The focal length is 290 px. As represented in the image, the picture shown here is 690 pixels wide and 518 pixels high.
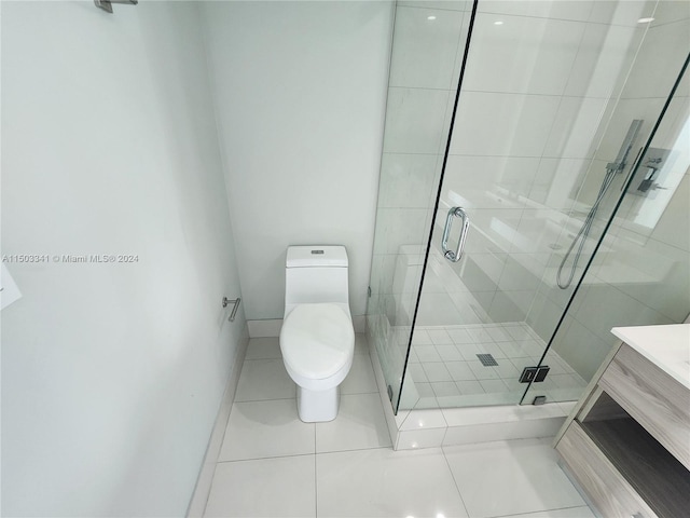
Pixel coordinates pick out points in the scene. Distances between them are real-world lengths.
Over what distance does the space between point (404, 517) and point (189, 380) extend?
1.05 m

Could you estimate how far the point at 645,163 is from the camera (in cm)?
135

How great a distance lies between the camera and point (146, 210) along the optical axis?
859 millimetres

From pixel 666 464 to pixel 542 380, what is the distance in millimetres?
486

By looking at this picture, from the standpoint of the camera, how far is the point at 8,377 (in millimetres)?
449

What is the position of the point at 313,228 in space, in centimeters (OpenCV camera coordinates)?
(-20, -19, 180)

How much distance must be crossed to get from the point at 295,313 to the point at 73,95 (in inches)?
48.6

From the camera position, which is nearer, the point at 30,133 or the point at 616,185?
the point at 30,133

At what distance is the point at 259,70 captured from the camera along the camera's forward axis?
4.55ft

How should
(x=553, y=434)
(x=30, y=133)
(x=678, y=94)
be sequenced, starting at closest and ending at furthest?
(x=30, y=133) → (x=678, y=94) → (x=553, y=434)

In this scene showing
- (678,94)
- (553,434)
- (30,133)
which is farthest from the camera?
(553,434)

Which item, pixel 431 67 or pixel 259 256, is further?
pixel 259 256

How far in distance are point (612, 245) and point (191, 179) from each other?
80.8 inches

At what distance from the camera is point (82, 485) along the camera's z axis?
23.9 inches

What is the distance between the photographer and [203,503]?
3.96 feet

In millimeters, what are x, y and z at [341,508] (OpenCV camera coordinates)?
(-16, 1056, 1236)

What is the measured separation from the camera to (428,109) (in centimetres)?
106

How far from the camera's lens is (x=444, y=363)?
1552 mm

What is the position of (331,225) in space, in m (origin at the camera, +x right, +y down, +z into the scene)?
(-0.08, -0.21, 1.80)

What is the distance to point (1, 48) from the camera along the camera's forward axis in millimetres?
459

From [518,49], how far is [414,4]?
0.52m

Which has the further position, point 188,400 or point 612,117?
point 612,117

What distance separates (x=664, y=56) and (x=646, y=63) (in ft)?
0.19
